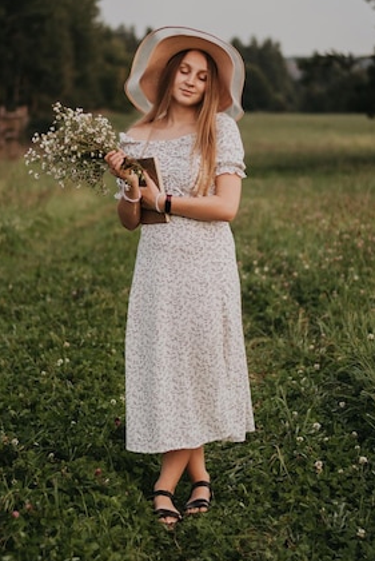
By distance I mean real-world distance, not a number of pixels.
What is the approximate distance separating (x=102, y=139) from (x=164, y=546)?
2.18m

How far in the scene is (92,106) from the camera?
7106 cm

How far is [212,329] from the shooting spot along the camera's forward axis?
4.44 metres

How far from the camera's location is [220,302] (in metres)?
4.48

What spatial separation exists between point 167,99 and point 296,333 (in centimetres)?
317

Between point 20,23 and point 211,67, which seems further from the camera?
point 20,23

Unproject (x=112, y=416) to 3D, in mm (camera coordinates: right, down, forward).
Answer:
(-503, 908, 5473)

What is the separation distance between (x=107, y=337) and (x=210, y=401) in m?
2.66

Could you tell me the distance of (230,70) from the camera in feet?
14.7

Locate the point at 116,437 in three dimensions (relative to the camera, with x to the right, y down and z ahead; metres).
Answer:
(-0.46, 1.01, 5.27)

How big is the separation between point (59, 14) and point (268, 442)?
2132 inches

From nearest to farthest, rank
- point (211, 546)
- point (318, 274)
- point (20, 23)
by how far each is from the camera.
1. point (211, 546)
2. point (318, 274)
3. point (20, 23)

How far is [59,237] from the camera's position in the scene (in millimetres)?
12761

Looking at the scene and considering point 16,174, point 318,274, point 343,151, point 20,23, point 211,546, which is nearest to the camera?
point 211,546

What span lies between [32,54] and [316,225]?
4057 centimetres

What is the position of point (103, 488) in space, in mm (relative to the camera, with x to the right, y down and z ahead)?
(-470, 1156, 4573)

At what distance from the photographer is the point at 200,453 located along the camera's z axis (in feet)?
15.6

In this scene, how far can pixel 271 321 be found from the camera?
303 inches

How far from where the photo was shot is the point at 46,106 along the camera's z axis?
58.2m

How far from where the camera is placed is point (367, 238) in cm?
959

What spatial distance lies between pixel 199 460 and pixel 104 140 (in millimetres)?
1906

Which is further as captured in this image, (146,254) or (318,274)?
(318,274)

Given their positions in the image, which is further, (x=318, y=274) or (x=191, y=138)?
(x=318, y=274)
